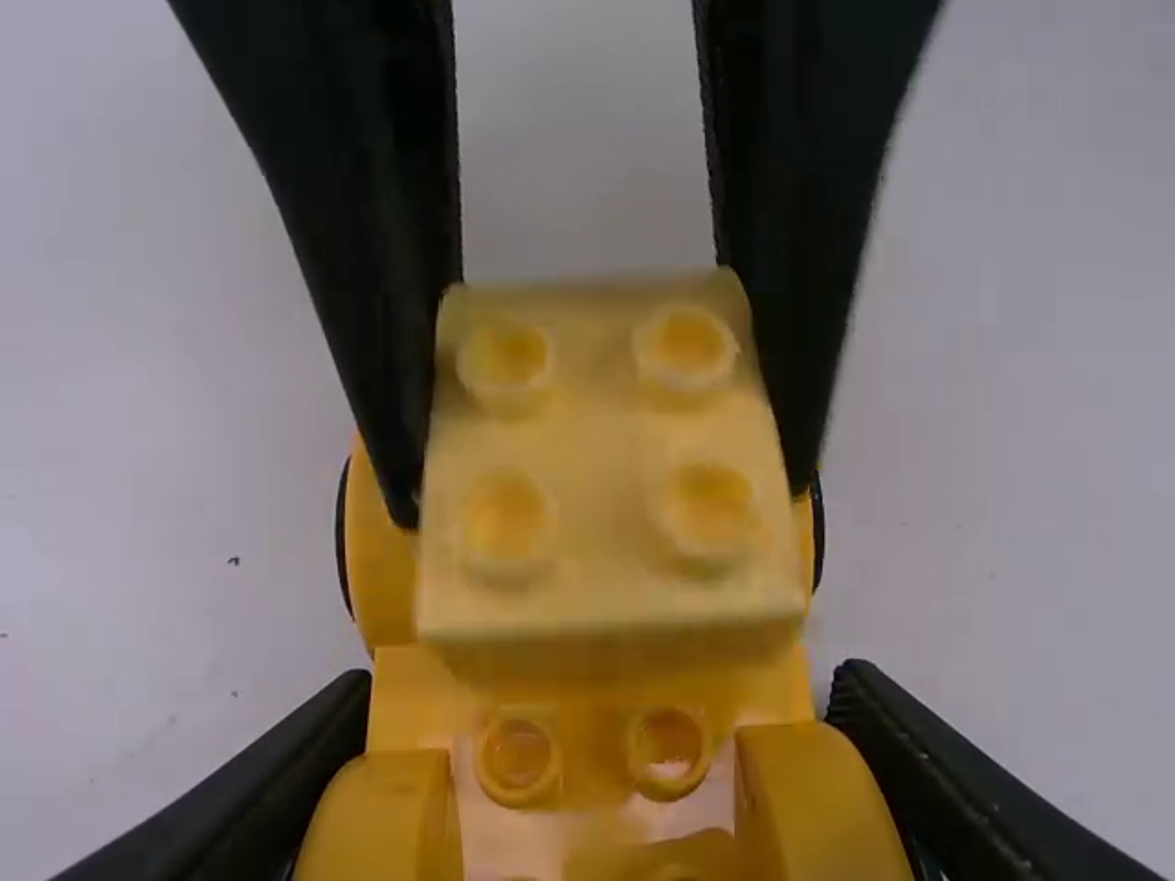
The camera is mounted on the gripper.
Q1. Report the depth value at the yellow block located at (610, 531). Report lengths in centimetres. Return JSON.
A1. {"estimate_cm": 6.8}

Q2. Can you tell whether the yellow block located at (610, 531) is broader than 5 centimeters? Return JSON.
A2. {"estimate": false}

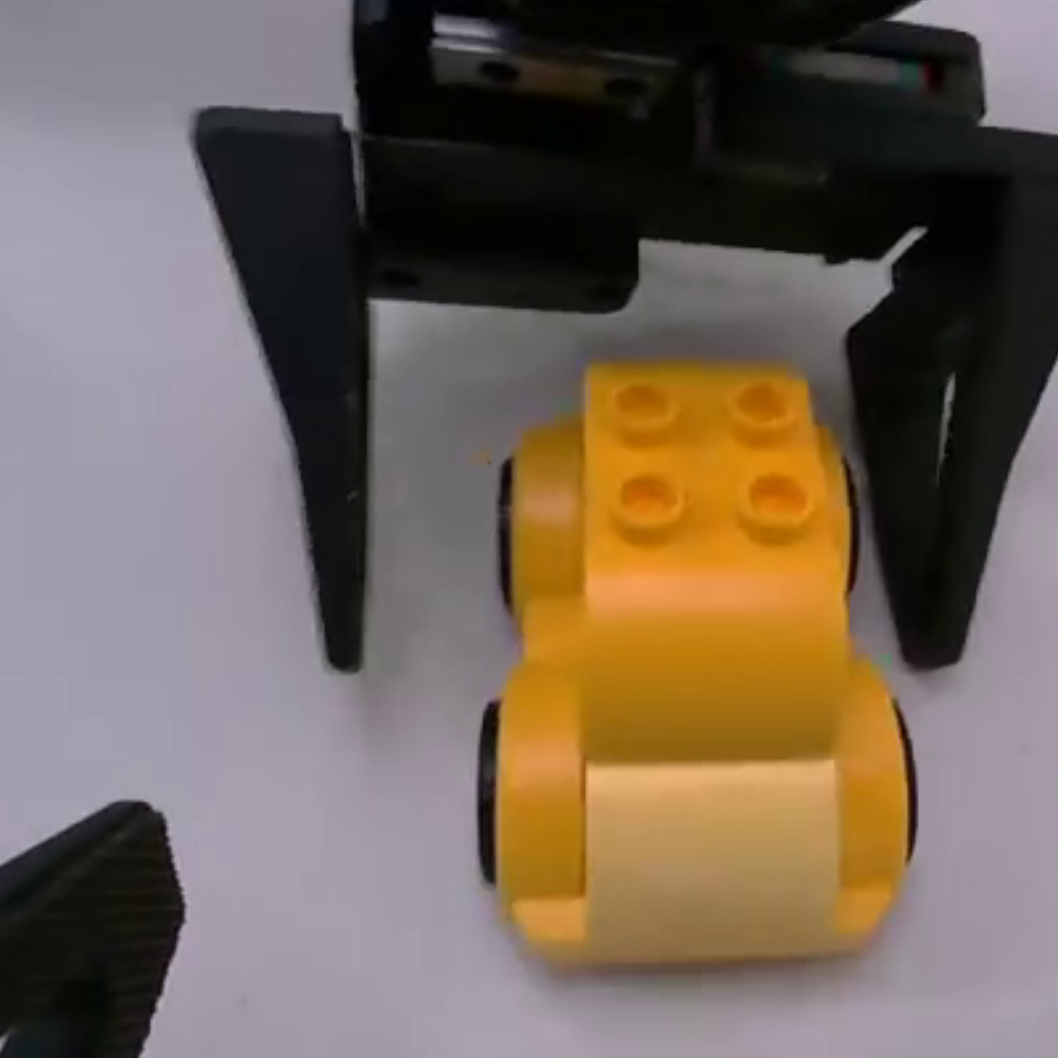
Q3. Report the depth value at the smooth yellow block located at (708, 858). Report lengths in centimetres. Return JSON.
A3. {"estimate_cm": 12.6}

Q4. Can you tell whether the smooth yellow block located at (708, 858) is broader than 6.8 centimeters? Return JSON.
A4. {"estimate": false}

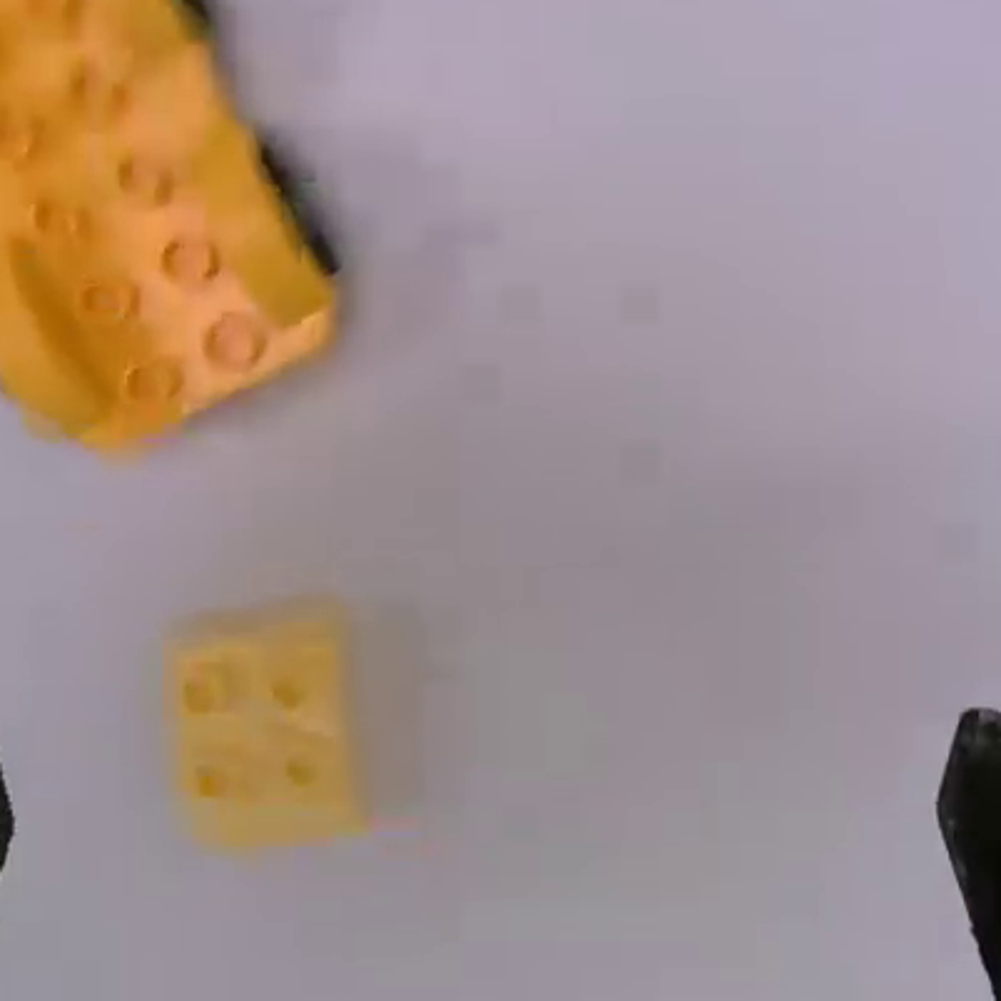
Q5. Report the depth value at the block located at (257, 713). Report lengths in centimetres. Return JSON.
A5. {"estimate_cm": 17.2}

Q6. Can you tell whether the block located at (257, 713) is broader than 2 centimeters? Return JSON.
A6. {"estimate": true}

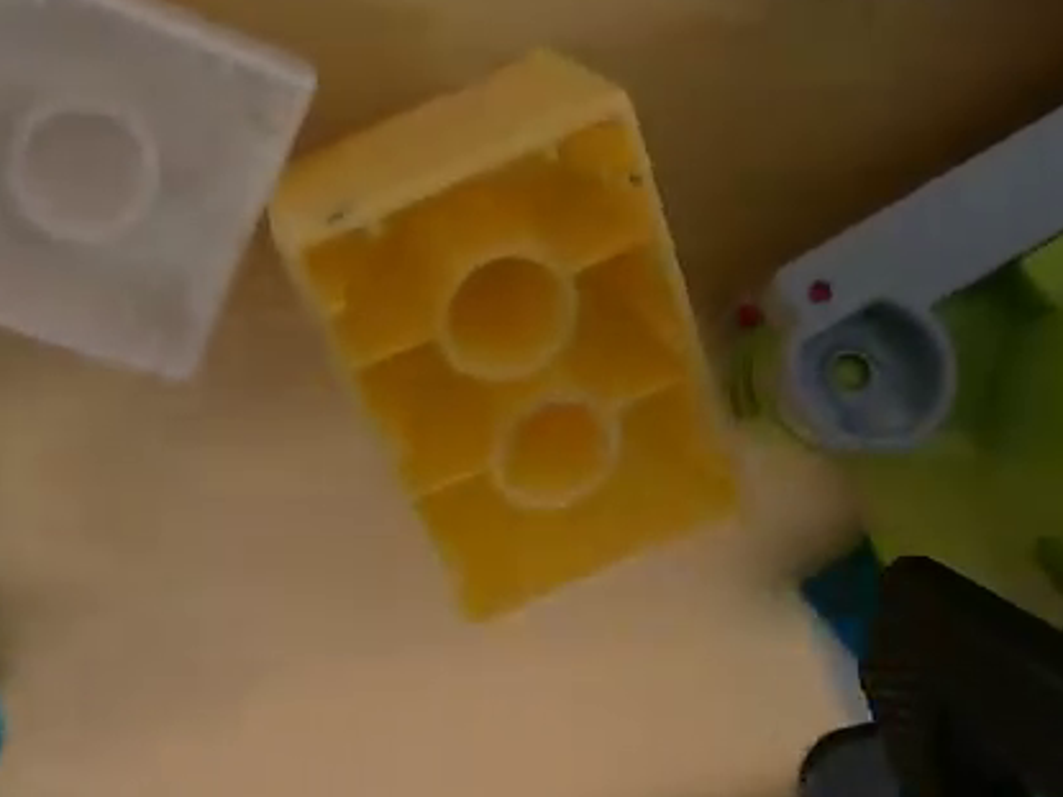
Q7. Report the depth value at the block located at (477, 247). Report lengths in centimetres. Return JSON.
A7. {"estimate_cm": 9.1}

